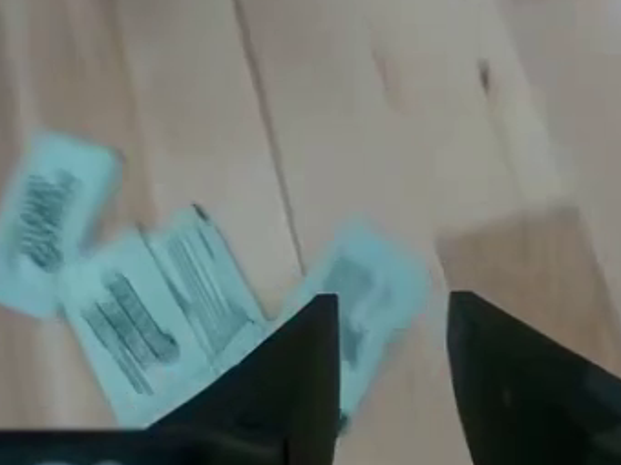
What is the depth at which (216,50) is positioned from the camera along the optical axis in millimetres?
210

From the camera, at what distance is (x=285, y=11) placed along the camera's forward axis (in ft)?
0.684

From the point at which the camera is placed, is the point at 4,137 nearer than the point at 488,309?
No

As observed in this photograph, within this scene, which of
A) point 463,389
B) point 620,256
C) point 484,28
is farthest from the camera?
point 484,28

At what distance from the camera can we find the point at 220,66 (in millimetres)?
208

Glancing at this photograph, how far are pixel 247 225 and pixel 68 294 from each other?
0.062 meters

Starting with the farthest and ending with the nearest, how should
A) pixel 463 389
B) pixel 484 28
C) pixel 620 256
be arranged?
pixel 484 28 → pixel 620 256 → pixel 463 389

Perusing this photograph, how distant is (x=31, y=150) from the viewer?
21.2 cm

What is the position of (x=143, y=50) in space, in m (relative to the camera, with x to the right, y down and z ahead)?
(-0.060, -0.066, 0.215)

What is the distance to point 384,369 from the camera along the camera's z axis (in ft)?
0.576

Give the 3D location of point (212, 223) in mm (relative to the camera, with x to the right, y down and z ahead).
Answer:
(-31, -3, 195)

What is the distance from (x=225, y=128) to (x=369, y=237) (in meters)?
0.062

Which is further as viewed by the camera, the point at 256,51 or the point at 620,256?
the point at 256,51

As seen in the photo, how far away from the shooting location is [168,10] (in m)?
0.217

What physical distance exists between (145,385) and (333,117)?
104 millimetres

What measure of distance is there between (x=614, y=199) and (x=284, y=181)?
0.103 metres

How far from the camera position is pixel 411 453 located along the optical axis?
0.555ft

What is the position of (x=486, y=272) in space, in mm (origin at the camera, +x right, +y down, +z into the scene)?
(53, 12, 176)

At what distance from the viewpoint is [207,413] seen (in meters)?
0.064

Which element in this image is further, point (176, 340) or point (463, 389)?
point (176, 340)

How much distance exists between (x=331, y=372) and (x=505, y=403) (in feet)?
0.083

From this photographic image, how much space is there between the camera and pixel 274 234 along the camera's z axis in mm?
191

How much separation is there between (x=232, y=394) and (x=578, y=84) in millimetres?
164
